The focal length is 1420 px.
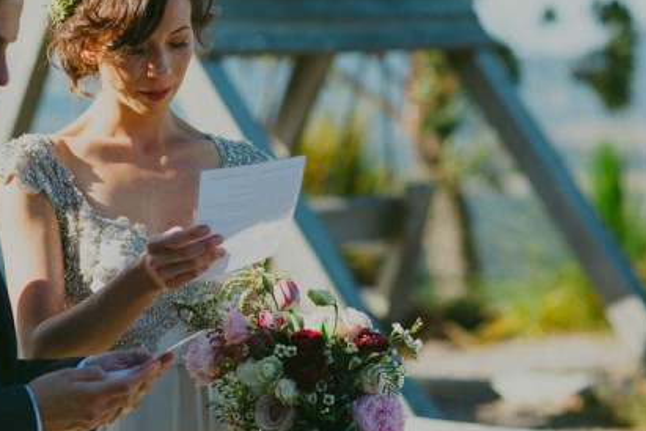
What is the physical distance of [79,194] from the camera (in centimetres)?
272

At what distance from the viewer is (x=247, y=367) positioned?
7.79ft

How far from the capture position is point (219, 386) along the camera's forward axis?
8.12 feet

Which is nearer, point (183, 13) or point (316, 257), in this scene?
point (183, 13)

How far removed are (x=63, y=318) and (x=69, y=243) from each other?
29cm

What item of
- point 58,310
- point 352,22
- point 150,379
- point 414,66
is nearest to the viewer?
point 150,379

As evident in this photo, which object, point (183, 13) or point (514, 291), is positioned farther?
point (514, 291)

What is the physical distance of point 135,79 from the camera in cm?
272

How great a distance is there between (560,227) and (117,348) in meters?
4.82

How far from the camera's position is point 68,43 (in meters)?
2.80

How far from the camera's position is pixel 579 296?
33.7 feet

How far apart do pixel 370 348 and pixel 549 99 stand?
14.0m

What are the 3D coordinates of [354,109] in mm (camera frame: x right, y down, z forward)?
(246, -832, 11105)

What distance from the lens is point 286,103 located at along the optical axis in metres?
8.15

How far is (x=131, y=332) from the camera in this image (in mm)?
2755

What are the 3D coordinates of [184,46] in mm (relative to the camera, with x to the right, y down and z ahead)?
(-270, -330, 2750)

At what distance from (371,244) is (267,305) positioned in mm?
6243

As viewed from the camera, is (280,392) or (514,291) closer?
(280,392)

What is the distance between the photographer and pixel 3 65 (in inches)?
75.9

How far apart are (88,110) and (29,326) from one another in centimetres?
53

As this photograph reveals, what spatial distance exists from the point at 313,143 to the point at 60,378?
29.0 ft

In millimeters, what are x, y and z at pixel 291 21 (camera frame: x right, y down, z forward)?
(-141, -869, 6329)

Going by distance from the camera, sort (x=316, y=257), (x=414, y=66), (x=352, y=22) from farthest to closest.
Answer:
(x=414, y=66) → (x=352, y=22) → (x=316, y=257)
